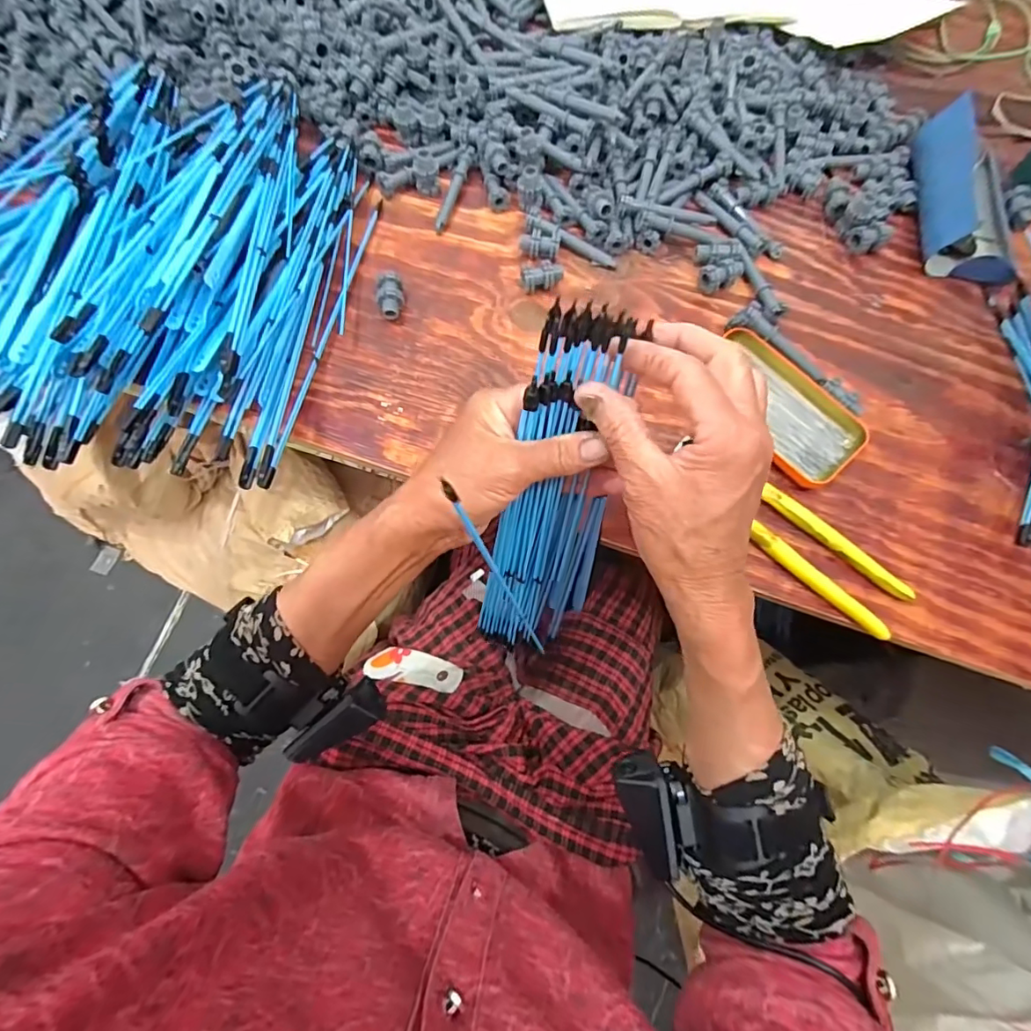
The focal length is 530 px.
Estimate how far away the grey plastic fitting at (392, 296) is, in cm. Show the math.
Edges: (390, 272), (390, 321)
Real size ≈ 4.3 cm
Size in the image = 321 - 272 = 49 px
Distance = focal length · real size / size in the image = 530 · 4.3 / 49 = 46.5 cm
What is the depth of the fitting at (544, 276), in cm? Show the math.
Edges: (519, 276), (563, 276)
Real size ≈ 3.9 cm
Size in the image = 563 - 519 = 44 px
Distance = focal length · real size / size in the image = 530 · 3.9 / 44 = 47.0 cm
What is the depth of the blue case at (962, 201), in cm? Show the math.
Edges: (963, 93), (991, 285)
Real size ≈ 18.4 cm
Size in the image = √((991 - 963)² + (285 - 93)²) = 194 px
Distance = focal length · real size / size in the image = 530 · 18.4 / 194 = 50.3 cm
